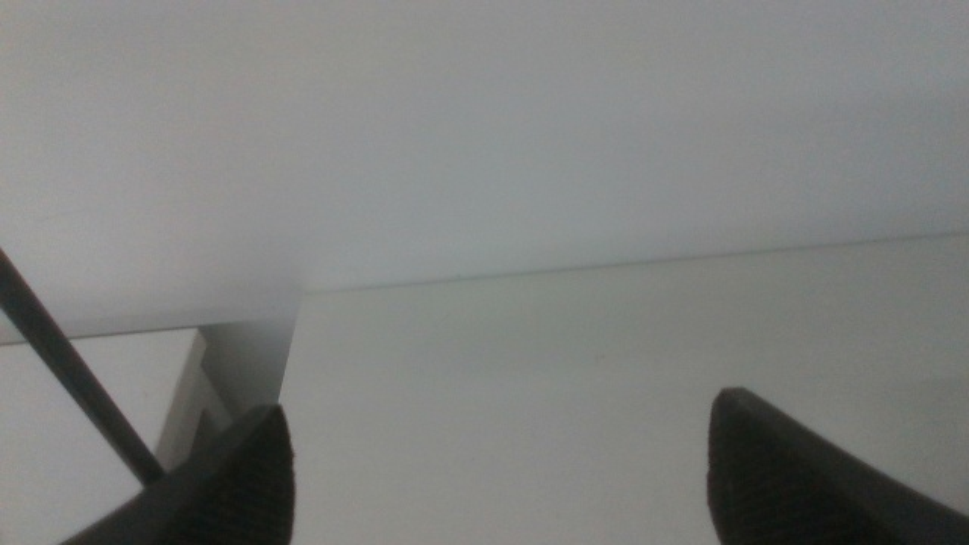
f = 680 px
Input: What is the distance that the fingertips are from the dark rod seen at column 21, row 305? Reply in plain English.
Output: Measured from the fingertips, the dark rod seen at column 21, row 305 is 14.2 in away.
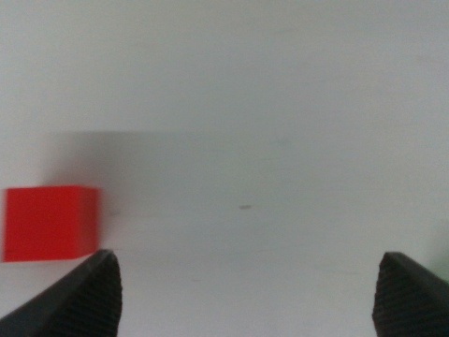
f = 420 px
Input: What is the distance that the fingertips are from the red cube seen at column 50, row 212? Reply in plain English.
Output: Measured from the fingertips, the red cube seen at column 50, row 212 is 7.9 in away.
